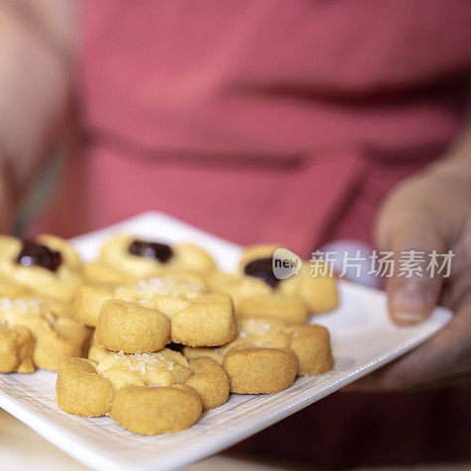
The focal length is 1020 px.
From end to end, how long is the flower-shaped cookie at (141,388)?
0.068 meters
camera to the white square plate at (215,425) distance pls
0.386 meters
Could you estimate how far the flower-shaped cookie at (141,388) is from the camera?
0.393 meters
